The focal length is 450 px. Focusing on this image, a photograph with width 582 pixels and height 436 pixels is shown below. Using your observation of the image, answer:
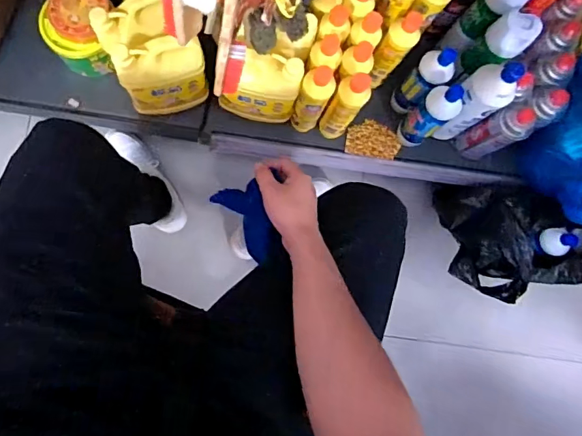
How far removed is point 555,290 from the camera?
1271 mm

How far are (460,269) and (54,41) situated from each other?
35.12 inches

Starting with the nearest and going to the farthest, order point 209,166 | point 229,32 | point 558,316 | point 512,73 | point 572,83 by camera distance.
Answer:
point 229,32, point 512,73, point 572,83, point 209,166, point 558,316

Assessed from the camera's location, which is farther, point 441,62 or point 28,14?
point 28,14

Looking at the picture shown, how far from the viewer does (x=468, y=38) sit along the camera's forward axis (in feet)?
2.706

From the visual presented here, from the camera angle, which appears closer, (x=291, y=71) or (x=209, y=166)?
(x=291, y=71)

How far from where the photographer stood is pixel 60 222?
0.492 m

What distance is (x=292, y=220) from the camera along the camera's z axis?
0.503m

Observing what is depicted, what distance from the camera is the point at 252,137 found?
3.088ft

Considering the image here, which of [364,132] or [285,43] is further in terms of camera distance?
[364,132]

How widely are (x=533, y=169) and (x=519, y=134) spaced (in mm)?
111

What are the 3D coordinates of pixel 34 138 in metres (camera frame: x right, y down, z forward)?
(-0.320, -0.100, 0.535)

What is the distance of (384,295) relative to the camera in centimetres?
58.3

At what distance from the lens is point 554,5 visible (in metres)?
0.839

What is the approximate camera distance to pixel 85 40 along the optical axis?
79.2cm

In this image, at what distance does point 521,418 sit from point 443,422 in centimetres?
21.8

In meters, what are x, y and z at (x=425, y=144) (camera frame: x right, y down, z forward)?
(0.281, -0.159, 0.969)

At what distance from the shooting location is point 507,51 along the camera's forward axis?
0.725m

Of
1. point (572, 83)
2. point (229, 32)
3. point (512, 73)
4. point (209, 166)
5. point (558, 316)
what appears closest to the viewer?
point (229, 32)

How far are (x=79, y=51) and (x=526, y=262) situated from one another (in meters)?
0.928

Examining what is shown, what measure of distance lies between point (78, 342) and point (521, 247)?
0.780 metres

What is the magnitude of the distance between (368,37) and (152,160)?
1.681 feet

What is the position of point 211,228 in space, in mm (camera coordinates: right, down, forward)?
(-187, 21, 1031)
